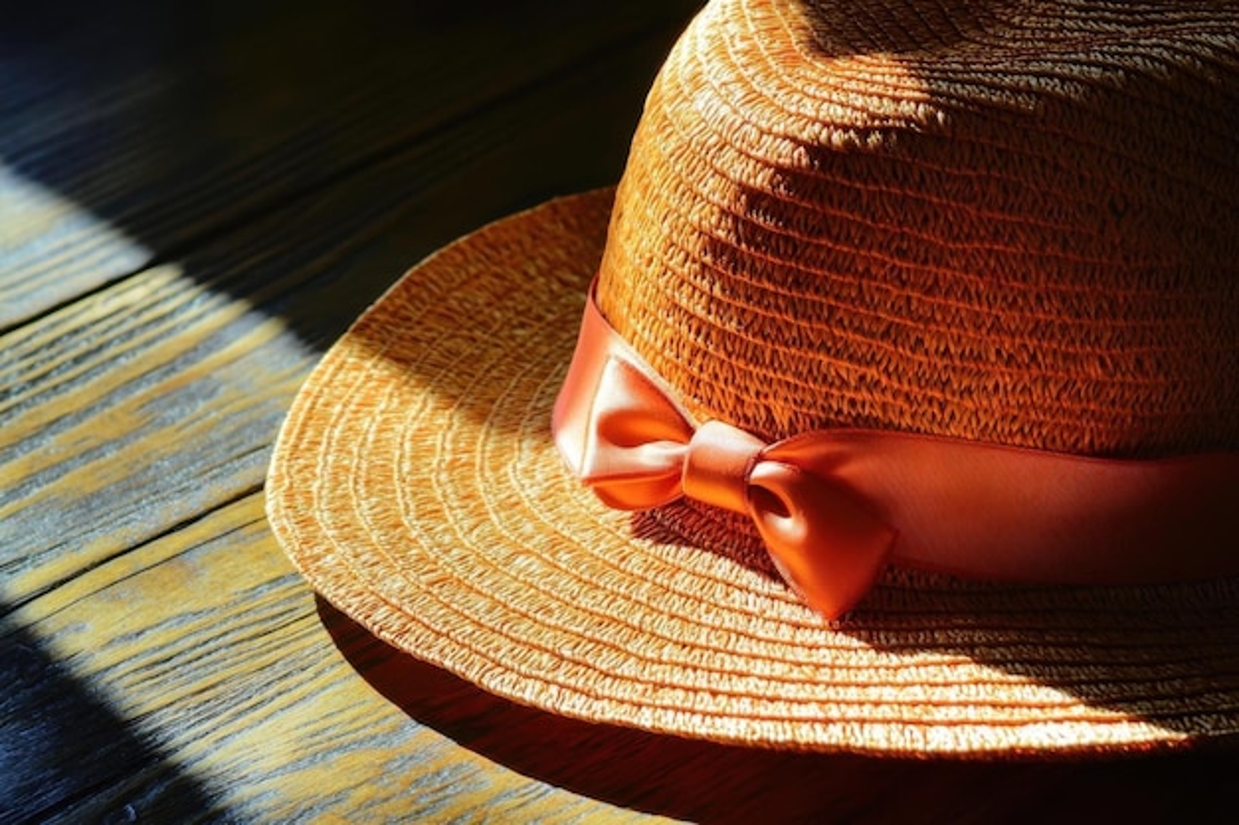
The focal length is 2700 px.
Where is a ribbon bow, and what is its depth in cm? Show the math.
Location: (715, 471)
Endpoints: (565, 384), (881, 566)
Apparent size = √((881 - 565)² + (566 - 384)²) = 365 px
True size ≈ 8.5 cm
Distance = focal length · true size / apparent size = 2700 · 8.5 / 365 = 62.9 cm
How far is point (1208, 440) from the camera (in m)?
0.617
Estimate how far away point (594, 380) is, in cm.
67.0
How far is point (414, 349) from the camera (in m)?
0.742
